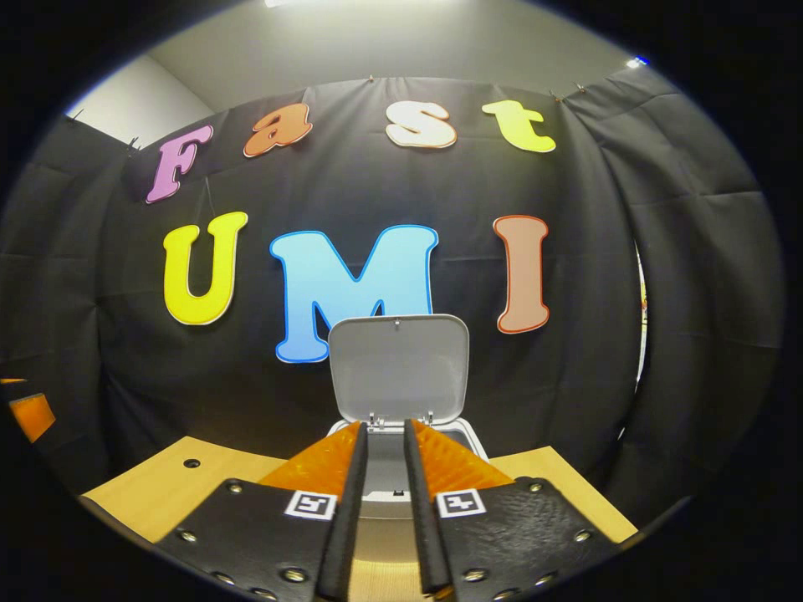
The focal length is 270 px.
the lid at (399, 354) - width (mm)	185
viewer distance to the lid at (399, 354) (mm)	344
